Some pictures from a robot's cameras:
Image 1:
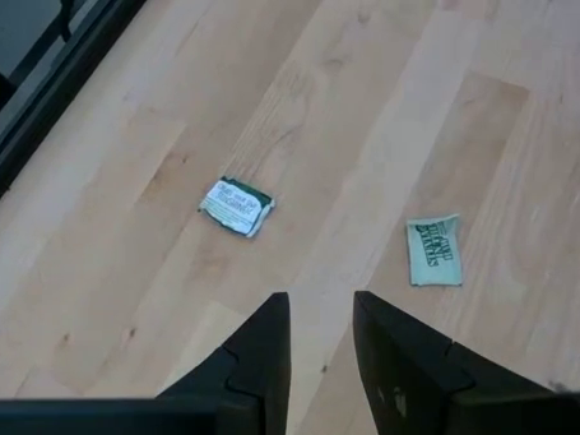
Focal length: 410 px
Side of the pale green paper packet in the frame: right.
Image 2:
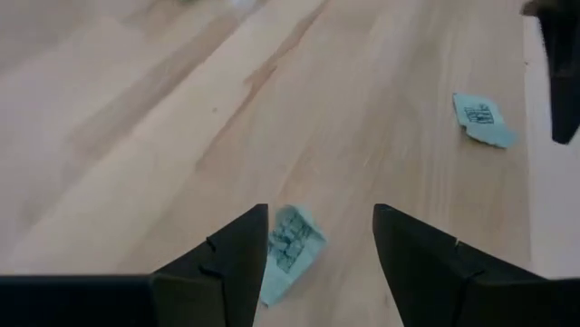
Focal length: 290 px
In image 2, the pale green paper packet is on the right.
